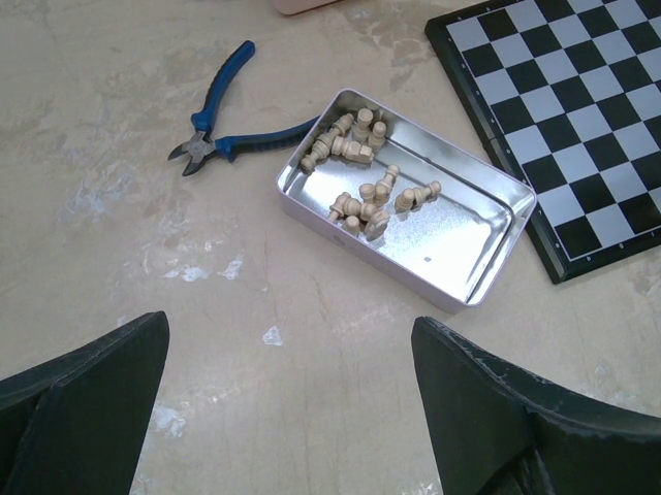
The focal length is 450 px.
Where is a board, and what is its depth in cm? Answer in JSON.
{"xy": [599, 81], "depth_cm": 42.5}
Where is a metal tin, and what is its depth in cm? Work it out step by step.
Location: (443, 246)
Edge pixels: (366, 261), (439, 138)
Apparent span = sqrt((439 - 366)**2 + (261 - 138)**2) = 143 px
True span ~ 12.6 cm
Depth = focal length * true span / apparent span = 450 * 12.6 / 143 = 39.7 cm
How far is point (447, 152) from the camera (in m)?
0.39
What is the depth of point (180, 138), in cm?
43.3
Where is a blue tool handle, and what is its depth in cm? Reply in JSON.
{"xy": [203, 119], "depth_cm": 41.5}
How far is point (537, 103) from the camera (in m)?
0.42
